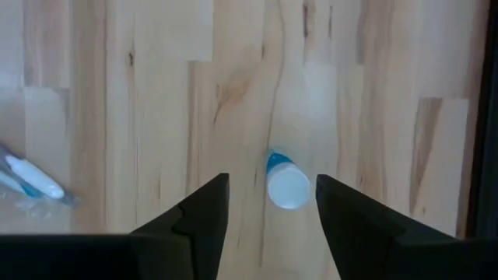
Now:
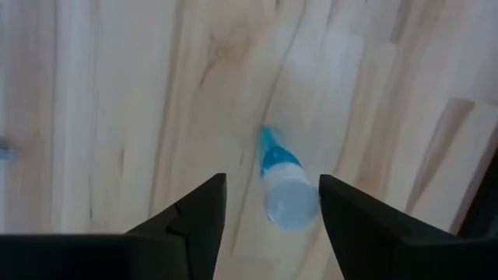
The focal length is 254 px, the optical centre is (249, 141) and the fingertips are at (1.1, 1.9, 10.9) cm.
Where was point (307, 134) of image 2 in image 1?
[306, 149]
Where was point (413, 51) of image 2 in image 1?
[378, 68]
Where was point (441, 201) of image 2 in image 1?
[440, 193]
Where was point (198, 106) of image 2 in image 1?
[214, 139]
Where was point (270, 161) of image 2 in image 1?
[271, 163]
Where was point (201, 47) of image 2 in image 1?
[210, 94]
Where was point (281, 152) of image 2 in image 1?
[280, 156]
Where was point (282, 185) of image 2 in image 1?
[280, 176]
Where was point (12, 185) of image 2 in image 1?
[75, 222]
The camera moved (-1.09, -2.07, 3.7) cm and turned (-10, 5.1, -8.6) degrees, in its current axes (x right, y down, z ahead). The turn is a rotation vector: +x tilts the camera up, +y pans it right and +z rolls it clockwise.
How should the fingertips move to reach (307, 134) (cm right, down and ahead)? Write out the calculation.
Match in image 1: (306, 149)
Lens distortion: small
Without the rotation = (306, 149) rotated by (10, -5.1, 8.6) degrees = (285, 112)
Disparity in x = 285 − 307 = -22 px
Pixels from centre = 285 − 249 = 36 px
Depth = (focal length × move right − pixels from centre × move ahead) / disparity = (254 × (-1.09) − 36 × 3.7) / (-22) = (-276.86 − 133.2) / (-22) = -410.06 / (-22) = 18.6 cm
Right of the camera = (x − centre x) × depth / focal length = (307 − 249) × 18.6 / 254 = 4.2 cm
Down from the camera = (y − centre y) × depth / focal length = (134 − 141) × 18.6 / 254 = -0.5 cm
Offset = (right, down, depth) − fingertips = (4.2, -0.5, 18.6) − (1.1, 1.9, 10.9) = (3.1, -2.4, 7.7) cm
Between the fingers? no
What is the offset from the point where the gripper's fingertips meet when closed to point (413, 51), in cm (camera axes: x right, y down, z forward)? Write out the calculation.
Match in image 1: (378, 68)
Lens distortion: small
Without the rotation = (378, 68) rotated by (10, -5.1, 8.6) degrees = (370, 41)
Disparity in x = 370 − 413 = -43 px
Pixels from centre = 370 − 249 = 121 px
Depth = (focal length × move right − pixels from centre × move ahead) / disparity = (254 × (-1.09) − 121 × 3.7) / (-43) = (-276.86 − 447.7) / (-43) = -724.56 / (-43) = 16.9 cm
Right of the camera ≈ 11.1 cm
Down from the camera ≈ -6.0 cm
Offset = (right, down, depth) − fingertips = (11.1, -6.0, 16.9) − (1.1, 1.9, 10.9) = (10.0, -7.9, 6.0) cm
Between the fingers? no
